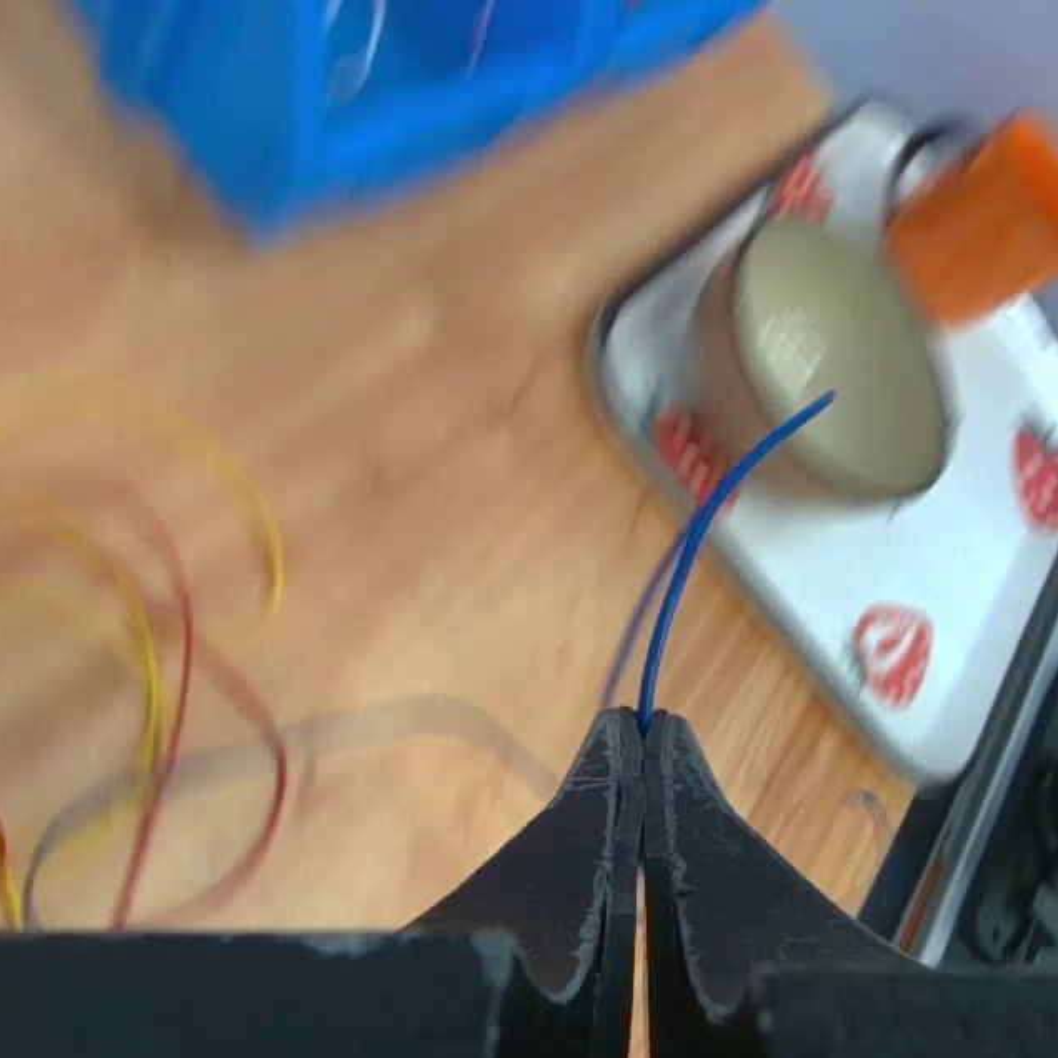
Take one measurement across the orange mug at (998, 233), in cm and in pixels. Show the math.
Real size: about 8.1 cm
Edges: (952, 164), (1035, 288)
Apparent size = sqrt((1035 - 952)^2 + (288 - 164)^2) = 149 px
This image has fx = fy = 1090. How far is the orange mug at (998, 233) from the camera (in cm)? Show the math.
Distance = focal length * real size / apparent size = 1090 * 8.1 / 149 = 59.3 cm
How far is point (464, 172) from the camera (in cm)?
43.7
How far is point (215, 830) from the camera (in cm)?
30.6
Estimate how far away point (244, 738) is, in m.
0.318
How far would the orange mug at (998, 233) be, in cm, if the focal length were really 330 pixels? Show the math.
Distance = focal length * real size / apparent size = 330 * 8.1 / 149 = 17.9 cm
